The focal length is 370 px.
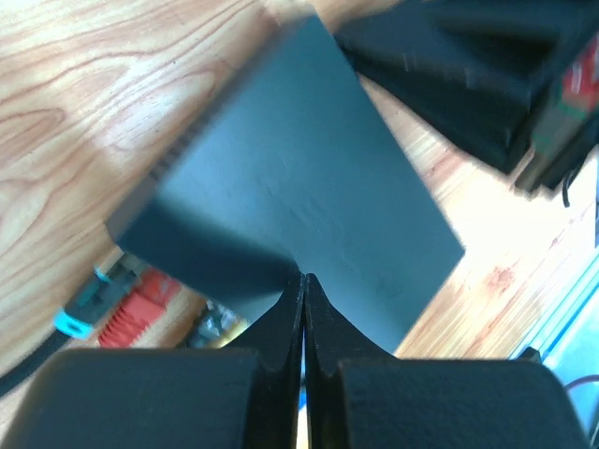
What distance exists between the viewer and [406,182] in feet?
0.55

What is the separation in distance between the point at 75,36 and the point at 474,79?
0.399 feet

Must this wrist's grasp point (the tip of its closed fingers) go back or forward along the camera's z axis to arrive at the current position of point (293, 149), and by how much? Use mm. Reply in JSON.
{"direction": "back", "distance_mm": 19}

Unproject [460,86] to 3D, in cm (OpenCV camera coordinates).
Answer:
(4.8, -4.4, 11.2)

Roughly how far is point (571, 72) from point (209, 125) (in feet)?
0.34

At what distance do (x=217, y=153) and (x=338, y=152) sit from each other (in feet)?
0.15

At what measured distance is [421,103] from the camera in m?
0.13

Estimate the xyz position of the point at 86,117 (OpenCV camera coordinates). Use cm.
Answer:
(-7.0, -3.5, 11.6)

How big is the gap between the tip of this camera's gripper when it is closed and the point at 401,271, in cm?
6.1

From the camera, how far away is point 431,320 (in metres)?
0.27

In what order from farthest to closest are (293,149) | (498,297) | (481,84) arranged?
(498,297)
(293,149)
(481,84)

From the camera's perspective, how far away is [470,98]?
112 mm

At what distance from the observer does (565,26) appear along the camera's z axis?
0.353 ft

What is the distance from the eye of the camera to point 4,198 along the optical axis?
111 mm

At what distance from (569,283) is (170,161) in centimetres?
44.8

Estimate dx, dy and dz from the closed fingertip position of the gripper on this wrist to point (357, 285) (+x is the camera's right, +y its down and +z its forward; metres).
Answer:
(0.025, 0.007, 0.020)

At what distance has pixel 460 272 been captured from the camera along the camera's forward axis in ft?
0.88

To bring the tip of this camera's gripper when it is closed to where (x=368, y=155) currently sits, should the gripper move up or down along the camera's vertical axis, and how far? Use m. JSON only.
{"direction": "up", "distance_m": 0.050}

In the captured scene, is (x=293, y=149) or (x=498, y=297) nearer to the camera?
(x=293, y=149)

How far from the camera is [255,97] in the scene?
0.12 meters

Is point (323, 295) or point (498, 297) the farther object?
point (498, 297)

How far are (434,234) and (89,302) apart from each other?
15.9 centimetres

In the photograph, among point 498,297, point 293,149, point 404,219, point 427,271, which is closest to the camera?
point 293,149

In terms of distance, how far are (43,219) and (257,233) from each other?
0.229 feet

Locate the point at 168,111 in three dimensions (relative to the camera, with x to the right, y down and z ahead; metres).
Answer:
(-0.049, -0.041, 0.129)

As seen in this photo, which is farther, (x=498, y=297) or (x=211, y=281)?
(x=498, y=297)

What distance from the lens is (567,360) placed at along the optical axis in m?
0.46
